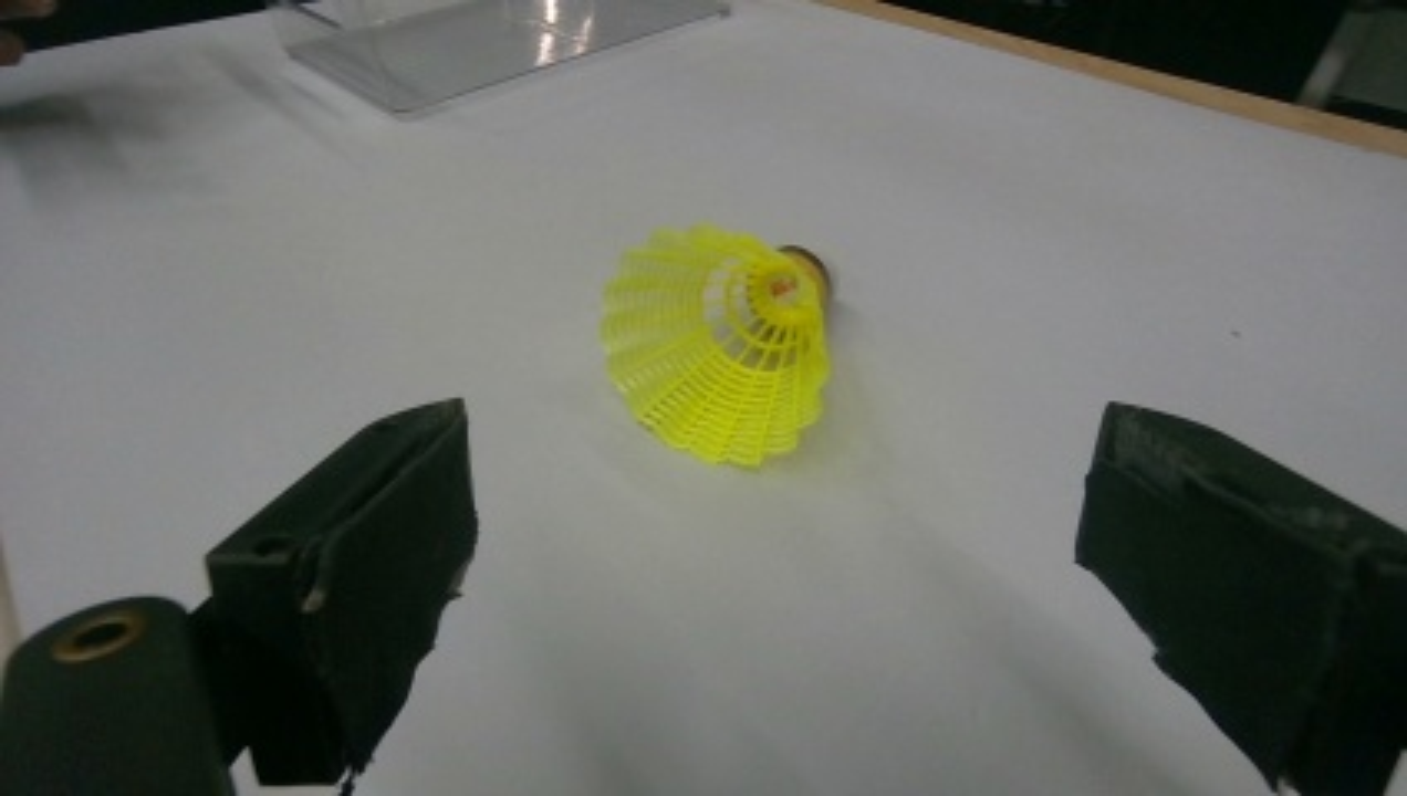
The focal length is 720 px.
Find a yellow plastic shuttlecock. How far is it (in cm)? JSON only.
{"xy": [725, 343], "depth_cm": 21.7}
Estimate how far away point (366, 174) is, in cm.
32.4
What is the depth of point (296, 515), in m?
0.066
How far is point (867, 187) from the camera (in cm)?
30.8
